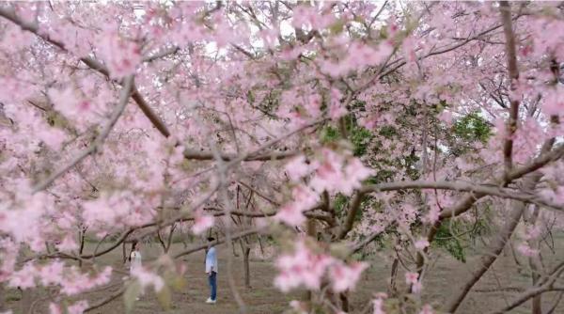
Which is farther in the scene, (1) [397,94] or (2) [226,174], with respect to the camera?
(1) [397,94]

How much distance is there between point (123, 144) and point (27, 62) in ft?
4.86

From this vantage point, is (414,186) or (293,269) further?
(414,186)

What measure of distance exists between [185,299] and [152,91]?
24.3 ft

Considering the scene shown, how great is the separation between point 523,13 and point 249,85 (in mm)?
2722

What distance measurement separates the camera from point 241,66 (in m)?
4.84

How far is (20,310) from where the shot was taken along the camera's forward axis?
423 inches

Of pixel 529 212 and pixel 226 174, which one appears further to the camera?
pixel 529 212

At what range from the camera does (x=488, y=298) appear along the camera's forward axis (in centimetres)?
1275

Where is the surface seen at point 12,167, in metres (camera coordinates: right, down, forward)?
(-2.96, 0.12, 5.79)

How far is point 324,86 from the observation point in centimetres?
379

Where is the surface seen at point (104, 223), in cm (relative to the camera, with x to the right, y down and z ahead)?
(-116, 43, 345)

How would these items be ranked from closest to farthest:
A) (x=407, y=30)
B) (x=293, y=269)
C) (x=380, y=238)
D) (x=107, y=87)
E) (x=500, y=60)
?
1. (x=293, y=269)
2. (x=407, y=30)
3. (x=107, y=87)
4. (x=500, y=60)
5. (x=380, y=238)

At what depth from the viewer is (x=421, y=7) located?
4.57 m

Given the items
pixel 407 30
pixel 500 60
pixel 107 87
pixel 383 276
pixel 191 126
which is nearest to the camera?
pixel 407 30

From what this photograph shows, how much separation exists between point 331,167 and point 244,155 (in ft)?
1.22

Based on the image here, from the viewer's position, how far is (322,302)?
89.7 inches

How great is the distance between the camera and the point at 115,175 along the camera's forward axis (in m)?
5.06

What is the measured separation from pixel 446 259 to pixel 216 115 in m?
17.3

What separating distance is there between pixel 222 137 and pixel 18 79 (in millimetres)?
4485

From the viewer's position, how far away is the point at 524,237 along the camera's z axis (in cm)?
437

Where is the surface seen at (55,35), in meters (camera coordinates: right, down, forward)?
(-1.32, -0.71, 3.07)

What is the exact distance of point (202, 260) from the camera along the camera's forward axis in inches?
820
